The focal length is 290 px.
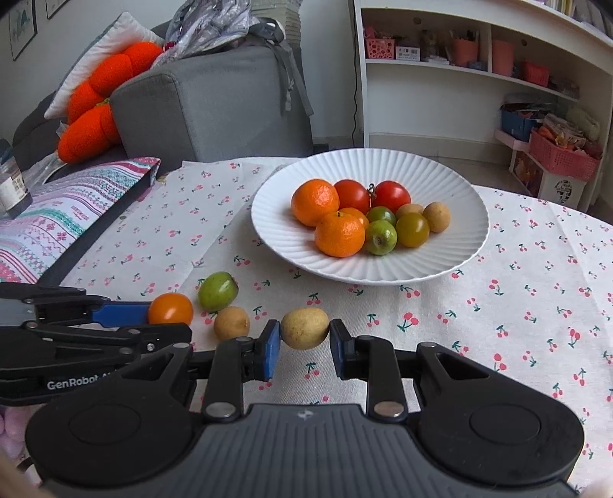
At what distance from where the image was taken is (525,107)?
0.78 metres

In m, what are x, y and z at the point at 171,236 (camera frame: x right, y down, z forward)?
(-0.158, -0.029, 0.311)

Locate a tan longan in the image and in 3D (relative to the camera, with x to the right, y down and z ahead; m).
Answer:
(305, 328), at (0.000, 0.033, 0.137)

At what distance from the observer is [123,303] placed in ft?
0.57

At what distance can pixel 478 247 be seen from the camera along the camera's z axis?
177 mm

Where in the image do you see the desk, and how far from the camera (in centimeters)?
(536,307), 17.7 centimeters

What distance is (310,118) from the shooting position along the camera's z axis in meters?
1.14

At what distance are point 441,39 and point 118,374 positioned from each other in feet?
4.15

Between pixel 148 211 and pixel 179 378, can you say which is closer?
pixel 179 378

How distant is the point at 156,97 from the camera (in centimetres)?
37.0

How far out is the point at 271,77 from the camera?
0.66 meters

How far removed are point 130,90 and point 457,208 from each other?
20.79 inches

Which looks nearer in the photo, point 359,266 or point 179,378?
point 179,378

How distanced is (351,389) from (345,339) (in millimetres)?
74

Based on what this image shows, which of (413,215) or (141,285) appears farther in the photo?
(141,285)

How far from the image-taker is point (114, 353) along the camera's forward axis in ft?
0.34

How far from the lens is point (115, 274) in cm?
27.3

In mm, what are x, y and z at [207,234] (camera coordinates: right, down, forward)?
(-108, -29, 304)

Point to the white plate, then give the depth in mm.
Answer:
(452, 264), 172 mm

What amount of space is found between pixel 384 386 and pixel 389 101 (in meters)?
1.28
